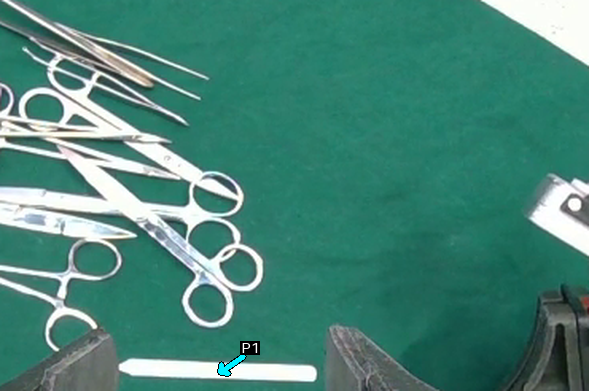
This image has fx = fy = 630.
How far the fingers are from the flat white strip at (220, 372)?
20.0 centimetres.

